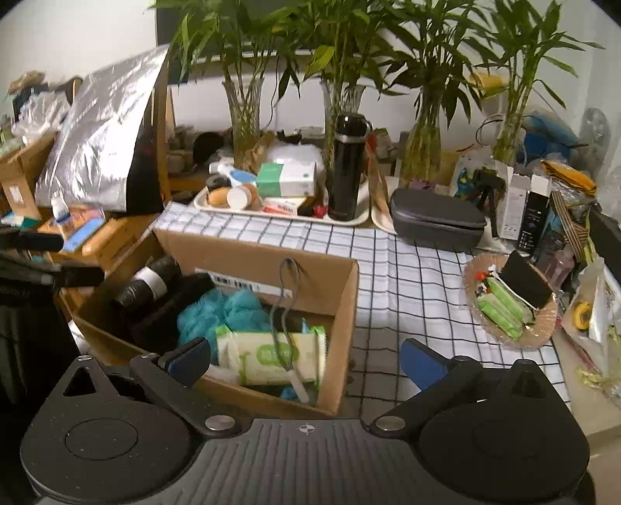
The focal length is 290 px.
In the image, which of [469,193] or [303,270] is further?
[469,193]

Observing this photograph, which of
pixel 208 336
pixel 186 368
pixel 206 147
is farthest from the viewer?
pixel 206 147

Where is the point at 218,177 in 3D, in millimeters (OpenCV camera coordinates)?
(-232, -244, 715)

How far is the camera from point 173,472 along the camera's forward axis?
39 mm

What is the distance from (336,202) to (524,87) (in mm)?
598

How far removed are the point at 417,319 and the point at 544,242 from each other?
1.194ft

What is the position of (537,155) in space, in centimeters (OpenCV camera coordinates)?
(90.0, -44.6, 80.2)

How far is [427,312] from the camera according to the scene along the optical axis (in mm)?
453

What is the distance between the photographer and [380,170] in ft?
2.015

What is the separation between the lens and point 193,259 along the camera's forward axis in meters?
0.342

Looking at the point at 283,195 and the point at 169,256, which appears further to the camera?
the point at 283,195

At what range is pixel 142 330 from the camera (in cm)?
25.8

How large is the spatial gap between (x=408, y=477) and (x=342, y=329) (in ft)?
0.722

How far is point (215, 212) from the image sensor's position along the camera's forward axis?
0.665 meters

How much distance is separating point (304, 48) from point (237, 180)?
1.278 ft

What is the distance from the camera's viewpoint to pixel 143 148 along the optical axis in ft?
2.298

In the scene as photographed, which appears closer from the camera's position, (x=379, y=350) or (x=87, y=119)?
(x=379, y=350)

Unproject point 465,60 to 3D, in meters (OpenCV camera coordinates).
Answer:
(0.401, -0.528, 0.509)

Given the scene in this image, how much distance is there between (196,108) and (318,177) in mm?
966

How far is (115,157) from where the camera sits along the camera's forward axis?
0.644m

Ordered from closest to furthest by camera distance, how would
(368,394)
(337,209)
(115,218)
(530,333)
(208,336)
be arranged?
(208,336) < (368,394) < (530,333) < (337,209) < (115,218)

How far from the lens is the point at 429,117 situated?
1.975 feet

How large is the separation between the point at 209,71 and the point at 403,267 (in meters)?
1.230
